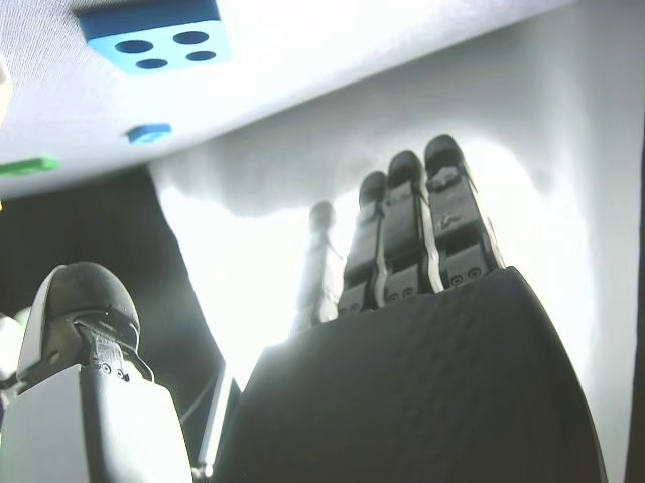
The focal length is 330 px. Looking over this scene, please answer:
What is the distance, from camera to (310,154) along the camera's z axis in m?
0.363

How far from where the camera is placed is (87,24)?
3.79 inches

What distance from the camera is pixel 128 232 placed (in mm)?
639

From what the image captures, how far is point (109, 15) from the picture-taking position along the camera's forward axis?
97mm

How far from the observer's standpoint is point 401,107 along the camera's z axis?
289mm

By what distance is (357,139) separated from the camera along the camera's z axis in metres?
0.327

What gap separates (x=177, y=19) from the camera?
101mm

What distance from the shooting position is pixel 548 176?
25.1cm

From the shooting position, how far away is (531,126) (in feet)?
0.793
